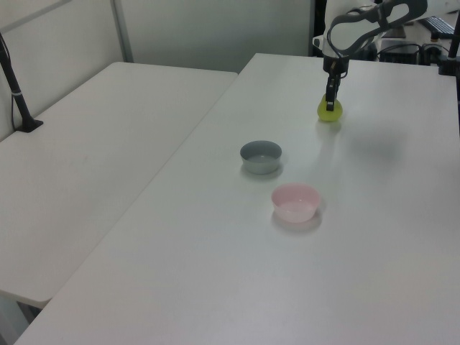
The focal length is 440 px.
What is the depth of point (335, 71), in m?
1.29
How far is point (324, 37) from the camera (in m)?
1.26
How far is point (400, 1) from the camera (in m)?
0.99
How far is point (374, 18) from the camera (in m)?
1.04
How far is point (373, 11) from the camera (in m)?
1.03
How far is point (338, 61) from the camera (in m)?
1.27
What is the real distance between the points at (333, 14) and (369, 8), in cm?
9.4
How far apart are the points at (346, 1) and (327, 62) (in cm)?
18.1
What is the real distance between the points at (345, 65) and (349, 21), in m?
0.21
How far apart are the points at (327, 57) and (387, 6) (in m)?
0.29
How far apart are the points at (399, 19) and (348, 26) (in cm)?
12.3
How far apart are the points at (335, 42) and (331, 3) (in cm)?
13.6
